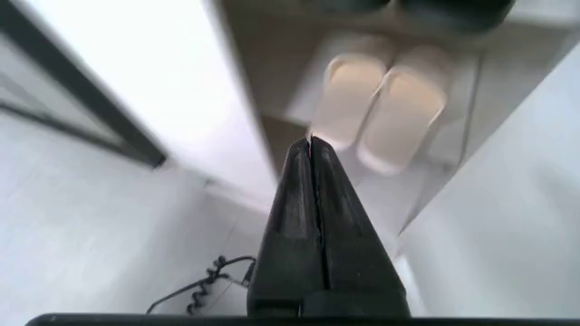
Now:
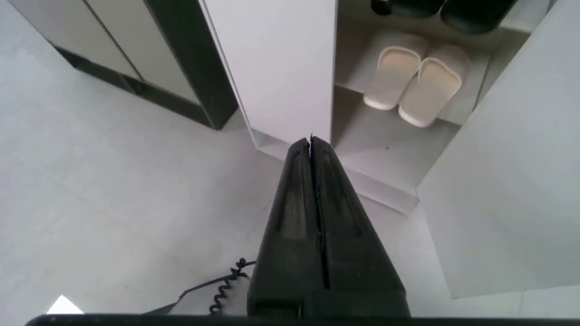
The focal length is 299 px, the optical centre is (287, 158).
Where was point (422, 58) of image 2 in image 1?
[387, 68]
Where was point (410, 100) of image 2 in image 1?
[374, 131]
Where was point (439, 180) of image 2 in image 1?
[428, 239]
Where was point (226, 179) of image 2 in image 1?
[167, 231]
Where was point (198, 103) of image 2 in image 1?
[119, 141]
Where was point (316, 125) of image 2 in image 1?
[256, 168]
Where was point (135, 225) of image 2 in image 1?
[52, 304]
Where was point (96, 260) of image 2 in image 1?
out of view
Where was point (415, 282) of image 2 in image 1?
out of view
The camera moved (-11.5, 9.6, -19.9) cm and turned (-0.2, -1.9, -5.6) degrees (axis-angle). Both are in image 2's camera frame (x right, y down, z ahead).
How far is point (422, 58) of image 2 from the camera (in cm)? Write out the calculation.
Match in image 1: (387, 68)
Lens distortion: small
With the camera's turn undone = (387, 68) rotated by (0.2, 1.9, 5.6) degrees = (407, 77)
Shift in y = 77 - 58 = 19 px
Pixels from centre = 77 - 158 = -81 px
Depth = (focal length · move down - pixels from centre · move ahead) / shift = (299 · 9.6 - (-81) · (-19.9)) / 19 = (2870.4 - 1611.9) / 19 = 1258.5 / 19 = 66.2 cm
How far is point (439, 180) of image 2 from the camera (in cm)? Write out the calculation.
Match in image 1: (428, 239)
Lens distortion: small
With the camera's turn undone = (428, 239) rotated by (0.2, 1.9, 5.6) degrees = (431, 253)
Shift in y = 253 - 180 = 73 px
Pixels from centre = 253 - 158 = 95 px
Depth = (focal length · move down - pixels from centre · move ahead) / shift = (299 · 9.6 - 95 · (-19.9)) / 73 = (2870.4 - (-1890.5)) / 73 = 4760.9 / 73 = 65.2 cm
